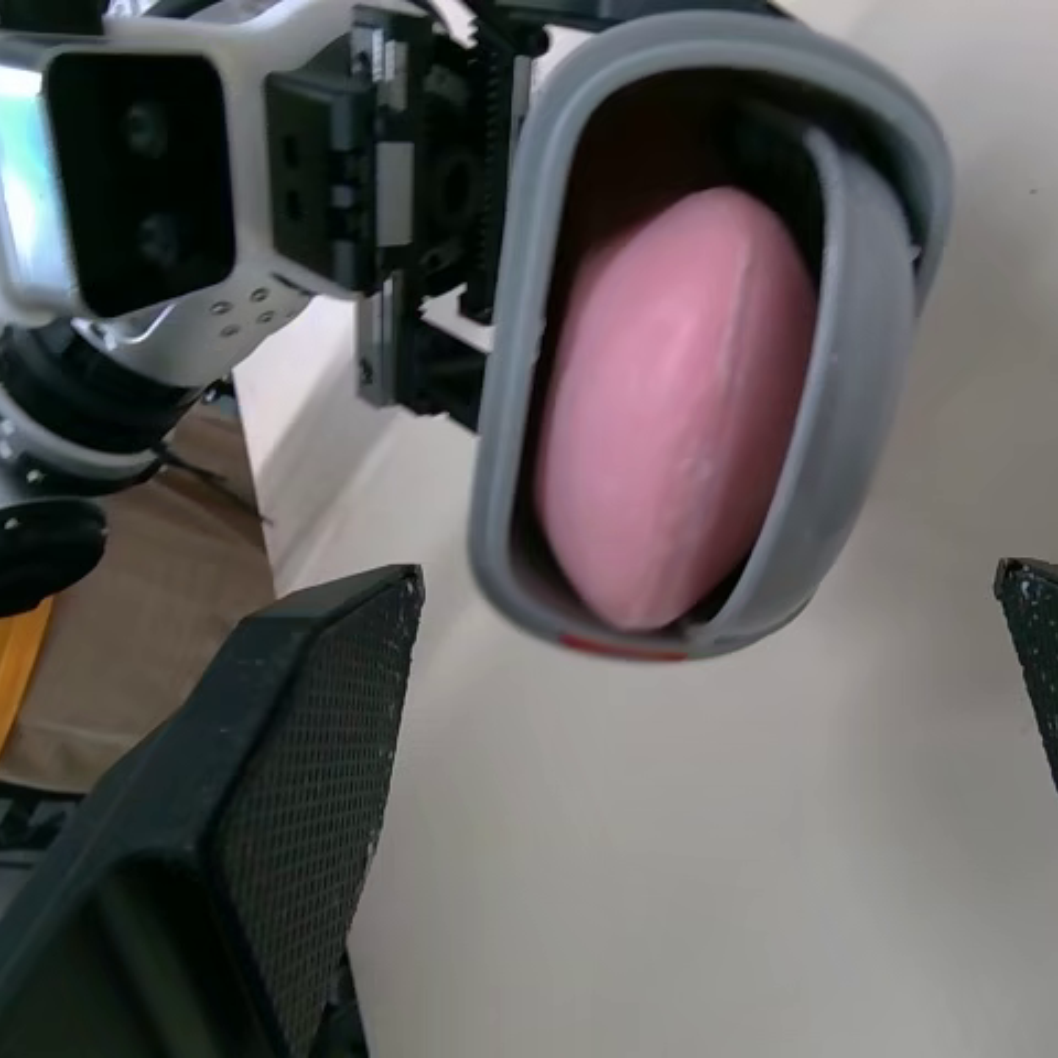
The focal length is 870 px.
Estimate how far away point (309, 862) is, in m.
0.067
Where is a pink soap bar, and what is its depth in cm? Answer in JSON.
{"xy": [693, 314], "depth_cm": 7.7}
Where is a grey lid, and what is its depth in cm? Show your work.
Pixel: (882, 221)
Edges: (500, 300), (901, 371)
Size in the image = sqrt((901 - 500)^2 + (371 - 300)^2) = 407 px
Real size ≈ 4.1 cm
Depth = focal length * real size / size in the image = 870 * 4.1 / 407 = 8.8 cm
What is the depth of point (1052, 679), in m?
0.091
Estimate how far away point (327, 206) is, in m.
0.163
